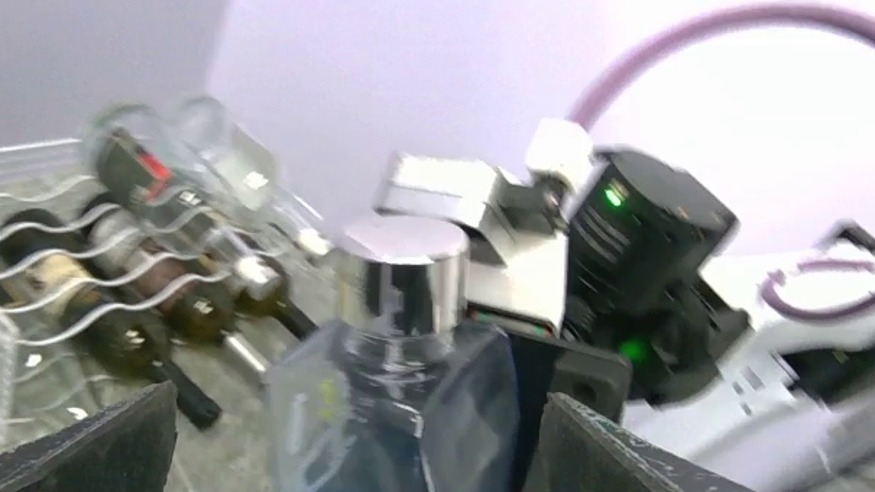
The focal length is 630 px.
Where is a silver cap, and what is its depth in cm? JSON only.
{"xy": [404, 253], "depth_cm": 15.4}
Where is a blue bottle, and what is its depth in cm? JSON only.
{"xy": [391, 394], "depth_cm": 15.6}
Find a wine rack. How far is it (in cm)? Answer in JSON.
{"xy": [7, 365], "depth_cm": 46.6}
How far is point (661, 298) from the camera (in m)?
0.30
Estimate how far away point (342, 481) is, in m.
0.17
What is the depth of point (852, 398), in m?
0.48
